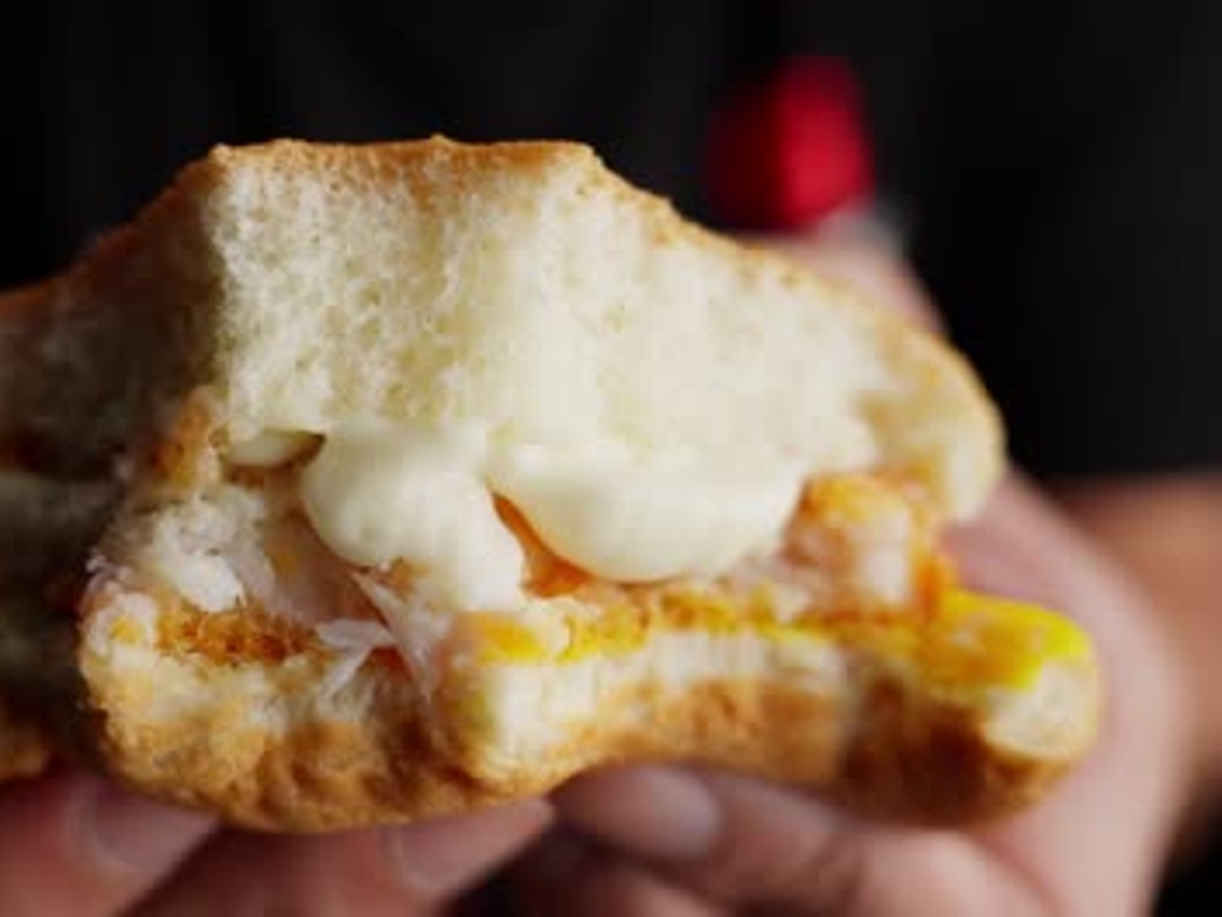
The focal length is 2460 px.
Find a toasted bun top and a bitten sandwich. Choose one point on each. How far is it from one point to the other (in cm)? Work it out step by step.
Toasted bun top: at (543, 314), depth ≈ 18.5 cm
Bitten sandwich: at (414, 515), depth ≈ 18.0 cm
Offset in the image plane ≈ 1.8 cm
Depth offset = 18.5 - 18.0 = 0.5 cm
Straight-line distance = √(offset in the image plane² + depth offset²) = √(1.8² + 0.5²) = 1.9 cm
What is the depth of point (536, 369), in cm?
18.5
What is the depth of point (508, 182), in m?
0.181
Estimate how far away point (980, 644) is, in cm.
19.6
